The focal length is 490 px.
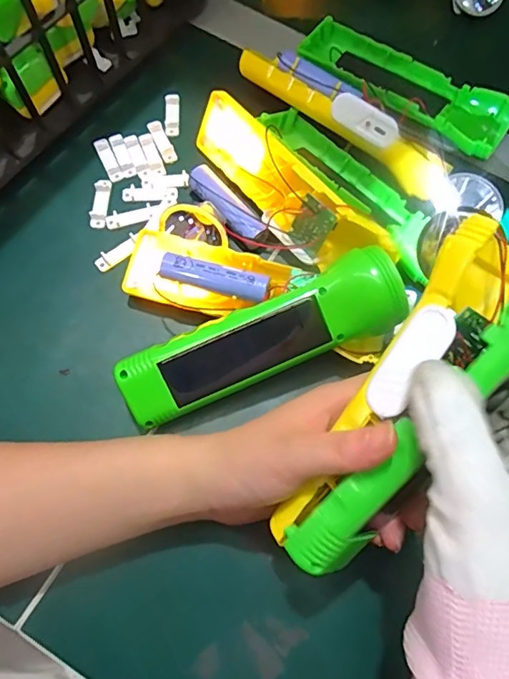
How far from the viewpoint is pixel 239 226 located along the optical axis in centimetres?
31.9

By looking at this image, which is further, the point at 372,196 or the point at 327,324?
the point at 372,196

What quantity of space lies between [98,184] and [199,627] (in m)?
0.279

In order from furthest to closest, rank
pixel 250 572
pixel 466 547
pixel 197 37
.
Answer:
pixel 197 37 → pixel 250 572 → pixel 466 547

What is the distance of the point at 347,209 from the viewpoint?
290 millimetres

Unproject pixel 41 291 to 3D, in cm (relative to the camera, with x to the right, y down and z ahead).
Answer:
(-13.7, -3.1, 32.1)

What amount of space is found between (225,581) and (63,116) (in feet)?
1.062

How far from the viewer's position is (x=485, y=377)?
178 mm

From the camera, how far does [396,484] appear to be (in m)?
0.187

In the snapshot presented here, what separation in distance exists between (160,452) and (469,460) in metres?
0.138

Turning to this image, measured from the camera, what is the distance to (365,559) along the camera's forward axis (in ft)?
0.862

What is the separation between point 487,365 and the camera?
178mm

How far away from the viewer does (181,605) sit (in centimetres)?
26.0

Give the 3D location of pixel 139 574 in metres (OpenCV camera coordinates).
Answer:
(-0.061, 0.125, 0.264)

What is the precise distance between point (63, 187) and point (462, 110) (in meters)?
0.294

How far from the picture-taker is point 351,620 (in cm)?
25.6

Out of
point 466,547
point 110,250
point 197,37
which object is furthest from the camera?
point 197,37

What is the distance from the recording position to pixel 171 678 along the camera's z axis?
9.80 inches

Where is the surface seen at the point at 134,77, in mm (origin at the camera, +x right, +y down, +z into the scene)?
(-89, -196, 368)

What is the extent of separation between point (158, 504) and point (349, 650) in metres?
0.127

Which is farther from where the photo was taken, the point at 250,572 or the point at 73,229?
the point at 73,229

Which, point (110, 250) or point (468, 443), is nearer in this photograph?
point (468, 443)

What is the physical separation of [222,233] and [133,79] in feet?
0.523
